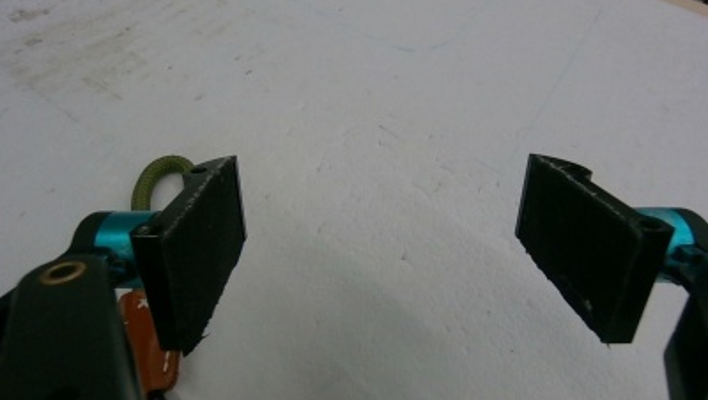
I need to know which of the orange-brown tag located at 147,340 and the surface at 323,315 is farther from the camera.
the surface at 323,315
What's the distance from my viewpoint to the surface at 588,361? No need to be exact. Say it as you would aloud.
fourteen centimetres
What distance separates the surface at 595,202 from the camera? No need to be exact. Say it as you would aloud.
eight centimetres
